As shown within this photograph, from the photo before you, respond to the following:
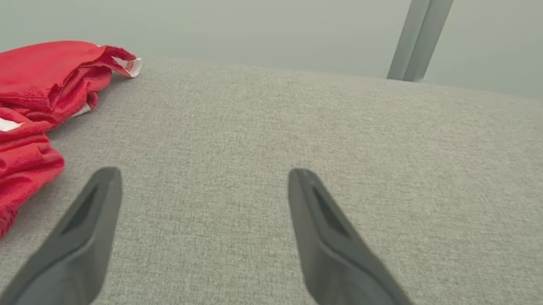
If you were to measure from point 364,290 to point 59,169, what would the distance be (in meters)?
0.223

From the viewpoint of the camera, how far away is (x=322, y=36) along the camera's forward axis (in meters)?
0.784

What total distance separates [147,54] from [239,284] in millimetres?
656

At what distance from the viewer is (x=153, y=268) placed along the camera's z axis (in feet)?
0.702

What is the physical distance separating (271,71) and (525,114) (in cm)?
25.0

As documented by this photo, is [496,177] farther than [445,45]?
No

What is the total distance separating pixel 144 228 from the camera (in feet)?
0.769

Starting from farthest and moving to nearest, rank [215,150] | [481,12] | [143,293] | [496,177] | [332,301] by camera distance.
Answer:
[481,12] > [496,177] > [215,150] > [143,293] > [332,301]

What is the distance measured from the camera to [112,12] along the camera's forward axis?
28.74 inches

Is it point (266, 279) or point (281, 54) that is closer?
point (266, 279)

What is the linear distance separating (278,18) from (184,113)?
18.48 inches

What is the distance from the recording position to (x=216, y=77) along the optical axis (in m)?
0.427

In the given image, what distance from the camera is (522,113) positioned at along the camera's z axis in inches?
17.77

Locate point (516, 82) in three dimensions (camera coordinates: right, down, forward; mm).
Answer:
(450, -131, 861)

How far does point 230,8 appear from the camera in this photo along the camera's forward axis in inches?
29.31

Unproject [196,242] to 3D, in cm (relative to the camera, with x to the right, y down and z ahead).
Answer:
(-4.3, 5.2, 23.3)

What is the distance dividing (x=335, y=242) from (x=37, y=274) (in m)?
0.055

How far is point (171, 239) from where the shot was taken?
23.2 cm

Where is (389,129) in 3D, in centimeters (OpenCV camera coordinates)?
(9.7, -2.0, 37.3)

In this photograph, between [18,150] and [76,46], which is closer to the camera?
[18,150]

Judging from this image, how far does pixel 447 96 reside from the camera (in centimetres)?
46.6

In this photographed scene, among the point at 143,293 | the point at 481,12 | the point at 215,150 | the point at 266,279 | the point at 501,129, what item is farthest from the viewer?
the point at 481,12

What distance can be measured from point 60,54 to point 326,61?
1.851ft
